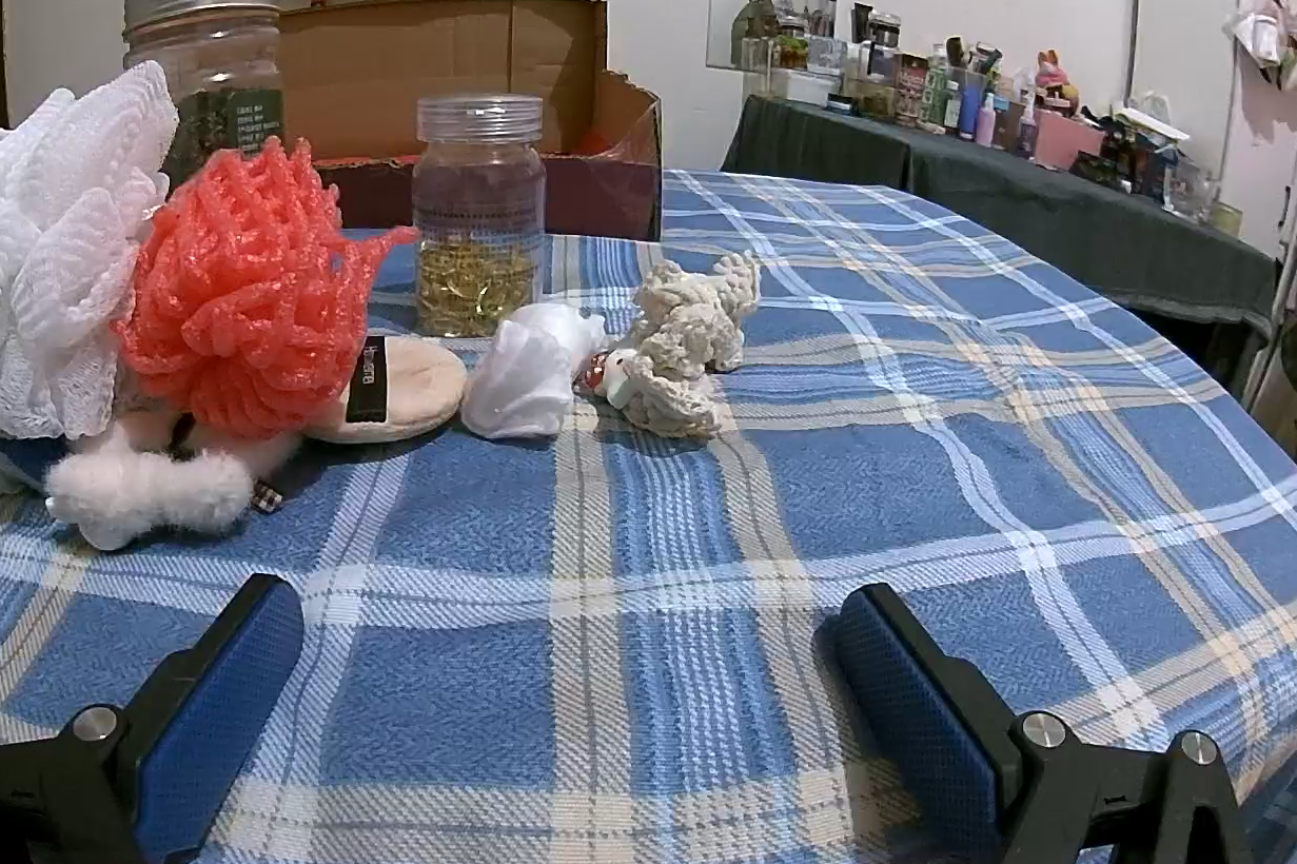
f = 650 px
How wide does the white tissue at (522, 379) measure?
[A] 2.3 cm
[B] 1.2 cm
[A] 2.3 cm
please estimate depth for the blue plaid cloth
[A] 2.3 cm
[B] 4.2 cm
[C] 7.7 cm
[D] 1.2 cm
[C] 7.7 cm
From the camera's point of view, is the white tissue at (522, 379) or the cardboard box at (358, 65) farther away?
[A] the white tissue
[B] the cardboard box
[B] the cardboard box
